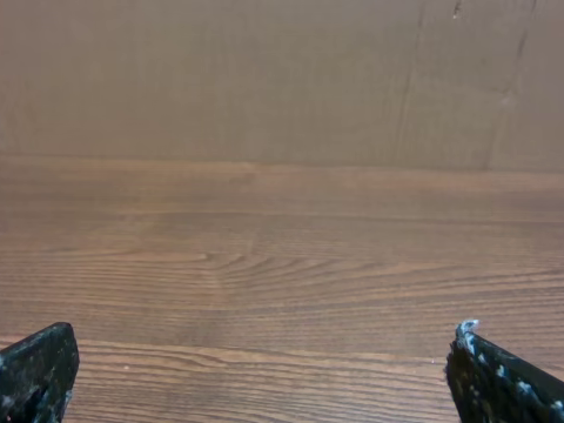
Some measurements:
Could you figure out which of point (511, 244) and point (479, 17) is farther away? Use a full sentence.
In terms of distance to the camera, between point (511, 244) and point (479, 17) the larger belongs to point (479, 17).
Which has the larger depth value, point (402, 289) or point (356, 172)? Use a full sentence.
Of point (402, 289) and point (356, 172), the one farther from the camera is point (356, 172).
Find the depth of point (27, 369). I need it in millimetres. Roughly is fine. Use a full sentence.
Point (27, 369) has a depth from the camera of 74 mm.
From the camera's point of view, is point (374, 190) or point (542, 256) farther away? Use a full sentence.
In terms of distance to the camera, between point (542, 256) and point (374, 190) the larger belongs to point (374, 190).
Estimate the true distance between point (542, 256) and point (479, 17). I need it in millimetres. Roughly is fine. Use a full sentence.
The 3D distance between point (542, 256) and point (479, 17) comes to 327 mm.
